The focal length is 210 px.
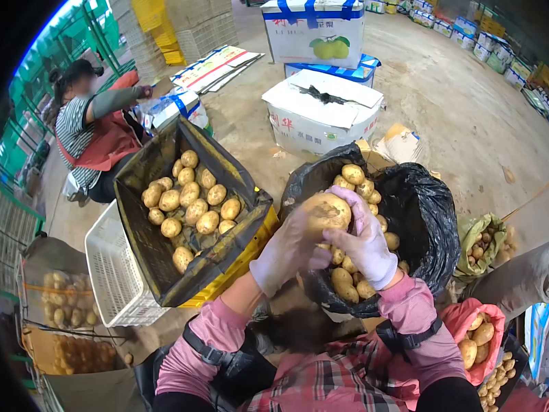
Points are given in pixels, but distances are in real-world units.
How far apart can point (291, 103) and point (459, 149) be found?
118.4cm

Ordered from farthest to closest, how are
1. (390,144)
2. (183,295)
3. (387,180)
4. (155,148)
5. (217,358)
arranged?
(155,148) → (387,180) → (390,144) → (183,295) → (217,358)

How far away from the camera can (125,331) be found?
2.758 ft

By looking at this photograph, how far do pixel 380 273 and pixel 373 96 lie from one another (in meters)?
0.799

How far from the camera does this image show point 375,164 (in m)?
0.657

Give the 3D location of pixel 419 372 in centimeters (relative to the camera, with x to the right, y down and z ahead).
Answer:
(23.8, 28.1, 20.7)

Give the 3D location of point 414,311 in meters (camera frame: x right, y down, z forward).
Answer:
(0.209, 0.158, 0.237)

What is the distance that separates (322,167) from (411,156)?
30.1 cm

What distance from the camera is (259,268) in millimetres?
296

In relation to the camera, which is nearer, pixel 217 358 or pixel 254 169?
pixel 217 358

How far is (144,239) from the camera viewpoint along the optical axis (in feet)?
2.011

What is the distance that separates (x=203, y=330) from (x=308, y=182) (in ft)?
1.678

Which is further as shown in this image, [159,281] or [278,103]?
[278,103]

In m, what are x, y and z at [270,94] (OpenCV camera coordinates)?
(-0.032, -0.508, 0.864)

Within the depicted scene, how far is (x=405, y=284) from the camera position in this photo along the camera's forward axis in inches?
9.93

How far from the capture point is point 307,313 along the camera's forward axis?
0.778 metres

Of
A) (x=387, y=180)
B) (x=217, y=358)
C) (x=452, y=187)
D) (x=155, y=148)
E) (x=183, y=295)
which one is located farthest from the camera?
(x=452, y=187)

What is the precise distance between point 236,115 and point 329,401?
1.477 metres

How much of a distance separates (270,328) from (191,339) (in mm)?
583

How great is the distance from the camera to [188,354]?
253 mm

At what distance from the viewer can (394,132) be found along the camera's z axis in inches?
23.25

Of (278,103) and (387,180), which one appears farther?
(278,103)

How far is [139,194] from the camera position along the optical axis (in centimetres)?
80.1
